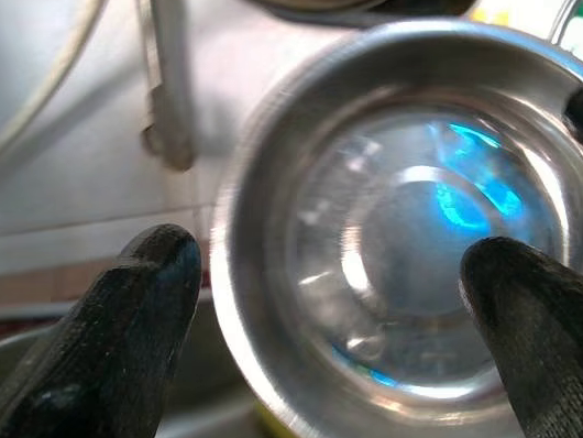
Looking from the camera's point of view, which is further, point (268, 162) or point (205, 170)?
point (205, 170)

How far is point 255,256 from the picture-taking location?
0.146 meters

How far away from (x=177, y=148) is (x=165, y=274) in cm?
28.6

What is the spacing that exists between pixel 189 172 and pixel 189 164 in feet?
0.245

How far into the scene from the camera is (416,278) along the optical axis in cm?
15.0

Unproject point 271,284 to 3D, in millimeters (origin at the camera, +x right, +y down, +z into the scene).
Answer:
(-7, 22, 151)

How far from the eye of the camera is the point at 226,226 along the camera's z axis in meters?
0.132

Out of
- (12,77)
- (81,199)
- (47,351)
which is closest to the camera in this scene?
(47,351)

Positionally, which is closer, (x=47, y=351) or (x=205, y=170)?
(x=47, y=351)

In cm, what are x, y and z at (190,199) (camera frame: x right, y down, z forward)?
(-10.1, -1.9, 44.5)

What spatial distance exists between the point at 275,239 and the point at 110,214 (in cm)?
31.1

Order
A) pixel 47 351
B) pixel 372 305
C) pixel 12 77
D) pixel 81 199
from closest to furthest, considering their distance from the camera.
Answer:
pixel 47 351 < pixel 372 305 < pixel 12 77 < pixel 81 199

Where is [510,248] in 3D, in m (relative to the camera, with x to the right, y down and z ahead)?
(0.045, 0.006, 0.090)

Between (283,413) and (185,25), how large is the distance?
35.3cm

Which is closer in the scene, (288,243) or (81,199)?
(288,243)

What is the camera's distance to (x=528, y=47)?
0.447ft

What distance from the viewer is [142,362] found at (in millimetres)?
69

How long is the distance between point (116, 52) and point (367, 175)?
11.88 inches

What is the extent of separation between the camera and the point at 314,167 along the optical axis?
15.3 centimetres

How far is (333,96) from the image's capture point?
141 mm

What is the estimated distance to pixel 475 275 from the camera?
97 mm

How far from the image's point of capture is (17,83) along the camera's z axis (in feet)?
1.148

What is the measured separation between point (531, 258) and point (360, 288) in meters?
0.075
